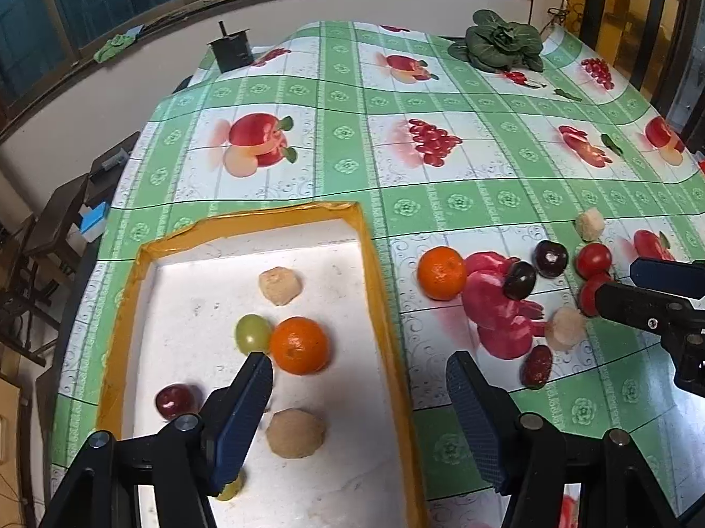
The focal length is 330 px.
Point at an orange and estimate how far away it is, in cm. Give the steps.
Location: (299, 346)
Edge pixels: (269, 345), (329, 345)
Apparent size = 329 - 269 = 60 px
Actual size ≈ 3.5 cm
Depth = focal length * actual size / apparent size = 330 * 3.5 / 60 = 19.2 cm
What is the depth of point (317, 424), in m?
0.171
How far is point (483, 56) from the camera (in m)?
0.429
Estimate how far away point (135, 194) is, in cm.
27.7
